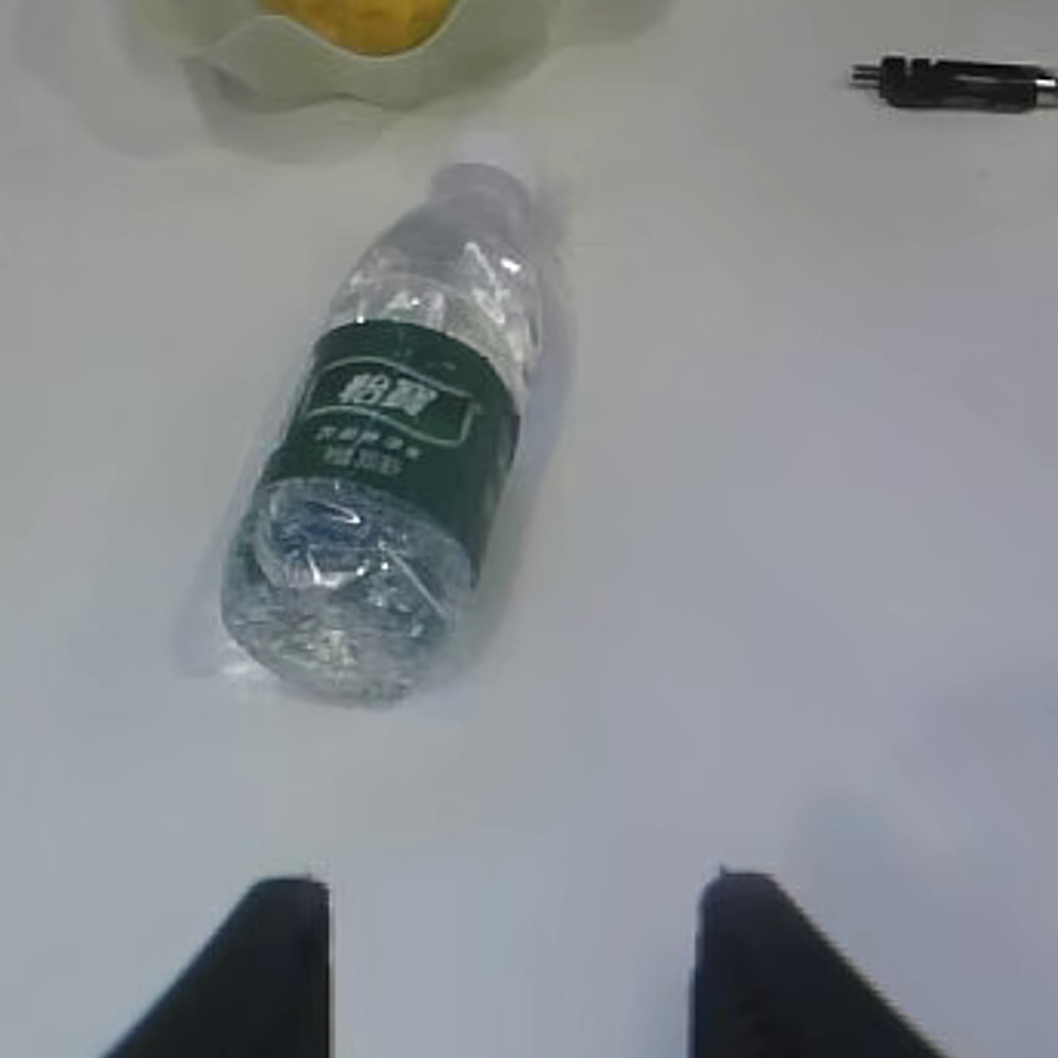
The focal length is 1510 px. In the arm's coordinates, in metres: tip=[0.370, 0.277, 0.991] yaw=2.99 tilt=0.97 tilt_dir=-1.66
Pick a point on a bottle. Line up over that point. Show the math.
Bottle: pixel (361, 545)
Spot straight below the gripper: below the image
Error right in the image ~ -0.048 m
Error up in the image ~ 0.170 m
Image right, in the arm's axes = (cos(yaw), sin(yaw)) = (cos(2.99), sin(2.99)) = (-0.989, 0.151)
Image up, in the arm's axes = (-sin(yaw), cos(yaw)) = (-0.151, -0.989)
Move = error right * image right + error up * image up = -0.048 * (-0.989, 0.151) + 0.170 * (-0.151, -0.989) = (0.022, -0.175) m
Goal = tip + move = (0.370, 0.277) + (0.022, -0.175) = (0.392, 0.102) m
Distance to move = sqrt(0.022**2 + (-0.175)**2) = 0.176 m
Lined up to begin with (within 0.02 m)? 0.176 >= 0.02, so no
